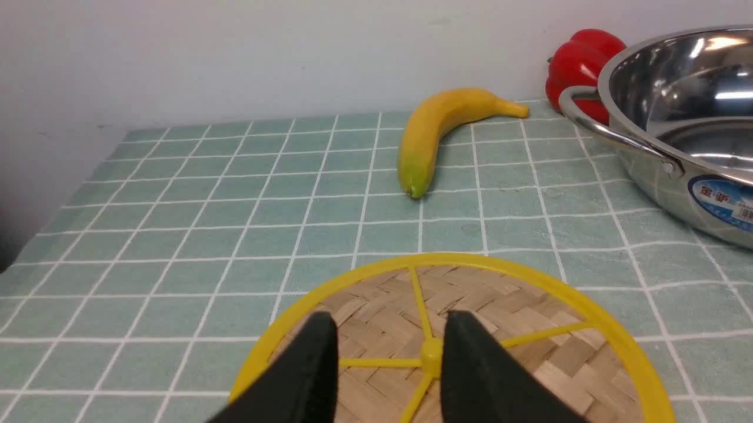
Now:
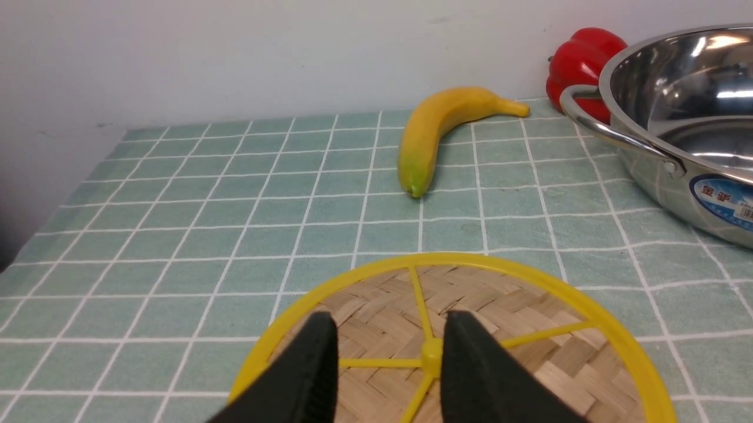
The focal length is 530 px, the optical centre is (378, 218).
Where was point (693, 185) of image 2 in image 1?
[691, 186]
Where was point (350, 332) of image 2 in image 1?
[350, 331]
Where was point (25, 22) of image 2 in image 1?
[26, 23]
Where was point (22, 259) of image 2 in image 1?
[23, 259]
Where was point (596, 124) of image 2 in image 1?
[595, 125]
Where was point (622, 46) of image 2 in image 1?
[621, 47]
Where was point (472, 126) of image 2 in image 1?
[471, 126]
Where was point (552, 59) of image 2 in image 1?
[551, 60]
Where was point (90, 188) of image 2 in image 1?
[91, 188]
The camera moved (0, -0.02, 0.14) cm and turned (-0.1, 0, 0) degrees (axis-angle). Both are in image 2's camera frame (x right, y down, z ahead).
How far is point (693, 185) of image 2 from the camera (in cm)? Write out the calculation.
In image 1: (691, 186)
Lens distortion: small
Without the rotation = (691, 186) rotated by (0.1, 0, 0) degrees = (691, 185)
Parallax in x = 691 - 693 = -2 px, too small to triangulate
Depth by eye: about 32.2 cm
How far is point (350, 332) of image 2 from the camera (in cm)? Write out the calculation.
In image 1: (350, 331)
Lens distortion: small
Without the rotation = (350, 331) rotated by (0.1, 0, 0) degrees = (350, 330)
Parallax in y = 330 - 332 = -2 px, too small to triangulate
Depth by eye: about 29.6 cm
